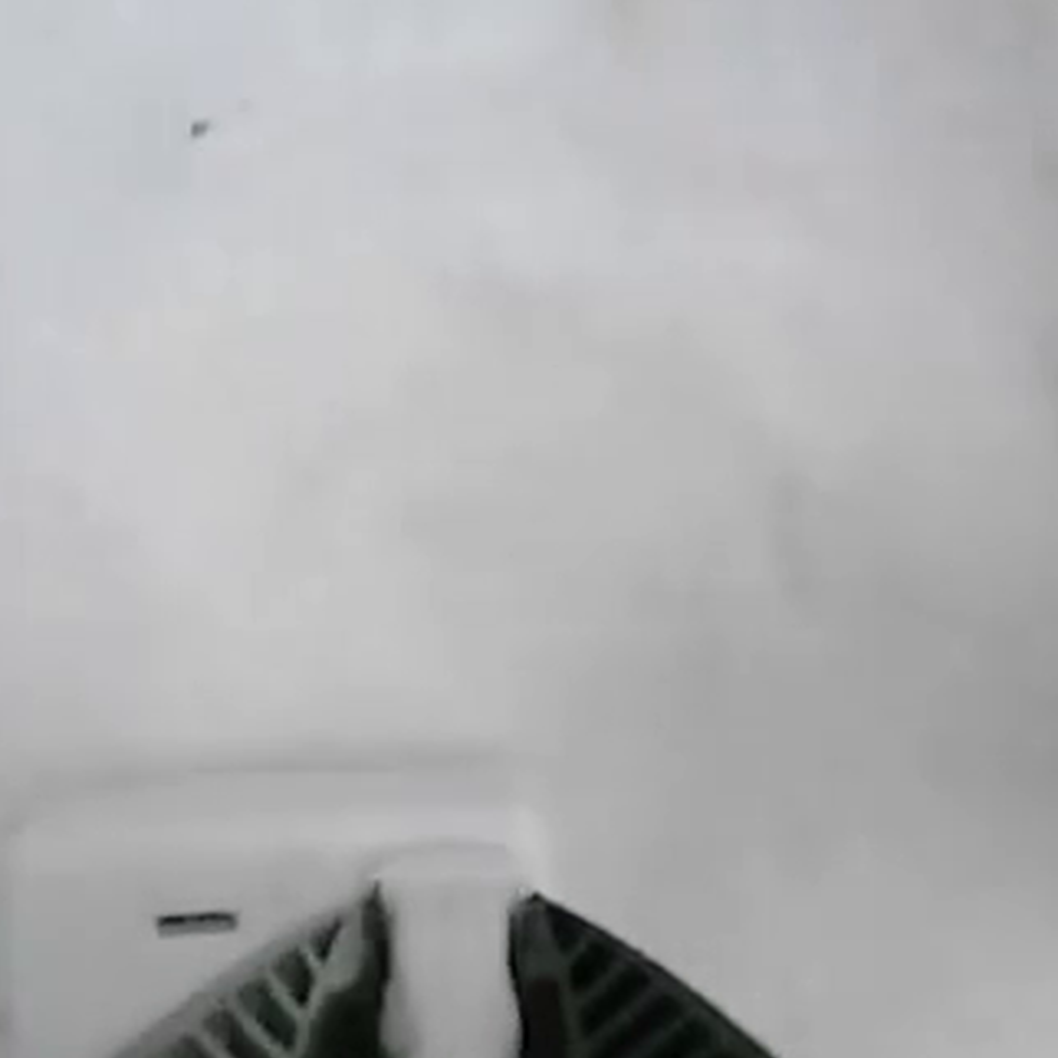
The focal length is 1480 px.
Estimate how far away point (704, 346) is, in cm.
14.1
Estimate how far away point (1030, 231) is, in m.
0.140
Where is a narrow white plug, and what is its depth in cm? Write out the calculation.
Location: (451, 1013)
Endpoints: (389, 1053), (517, 1053)
Size in pixels = 517 - 389 = 128 px
Actual size ≈ 1.0 cm
Distance from the camera = focal length · actual size / size in pixels = 1480 · 1.0 / 128 = 11.6 cm
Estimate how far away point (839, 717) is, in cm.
14.9
